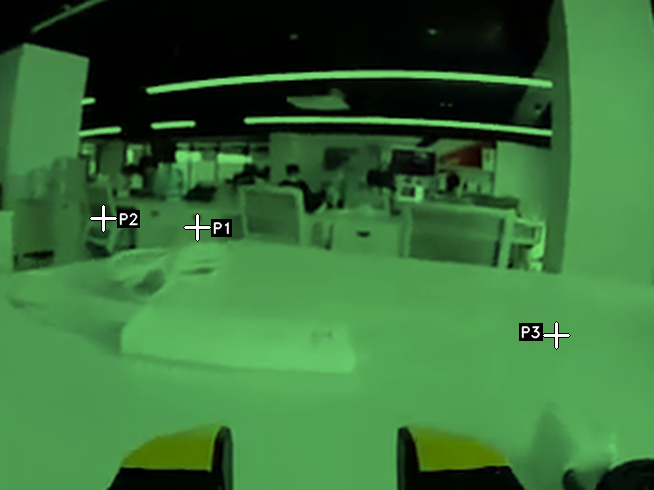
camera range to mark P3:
0.5 metres
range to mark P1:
2.9 metres
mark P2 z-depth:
3.2 metres
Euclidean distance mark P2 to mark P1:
1.0 metres
